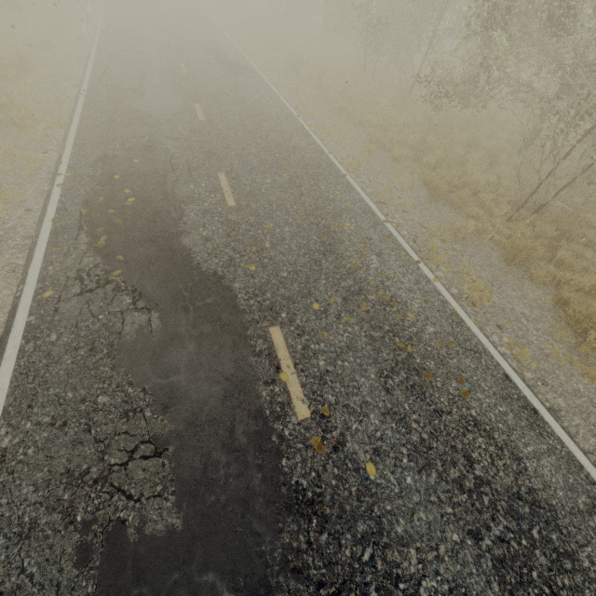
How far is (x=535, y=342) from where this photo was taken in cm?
570

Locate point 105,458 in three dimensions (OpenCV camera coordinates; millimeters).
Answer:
(-2209, 1846, 3424)

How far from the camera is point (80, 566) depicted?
284 centimetres

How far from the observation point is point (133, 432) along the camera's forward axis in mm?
3621

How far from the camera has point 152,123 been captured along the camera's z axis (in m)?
9.20

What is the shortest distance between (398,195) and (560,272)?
14.3 ft

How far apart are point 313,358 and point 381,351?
114 centimetres

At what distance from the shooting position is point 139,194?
6773 millimetres

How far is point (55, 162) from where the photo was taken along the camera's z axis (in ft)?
24.7

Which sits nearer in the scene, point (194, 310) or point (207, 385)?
point (207, 385)

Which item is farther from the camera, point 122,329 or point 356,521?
point 122,329

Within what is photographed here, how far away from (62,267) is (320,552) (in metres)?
5.78

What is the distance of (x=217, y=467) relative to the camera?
3463 mm

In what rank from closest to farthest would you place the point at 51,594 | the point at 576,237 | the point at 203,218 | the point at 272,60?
the point at 51,594, the point at 203,218, the point at 576,237, the point at 272,60

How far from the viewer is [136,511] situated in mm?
3141

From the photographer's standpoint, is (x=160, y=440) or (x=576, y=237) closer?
(x=160, y=440)

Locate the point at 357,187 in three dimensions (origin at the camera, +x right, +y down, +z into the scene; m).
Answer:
(1.67, -3.11, 8.41)

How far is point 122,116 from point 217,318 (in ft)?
28.1

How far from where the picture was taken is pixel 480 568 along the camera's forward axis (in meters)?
3.17

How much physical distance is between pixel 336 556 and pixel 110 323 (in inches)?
167

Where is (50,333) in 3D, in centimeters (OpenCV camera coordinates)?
(-363, 53, 438)

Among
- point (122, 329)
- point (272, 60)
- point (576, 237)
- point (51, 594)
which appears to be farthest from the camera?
point (272, 60)
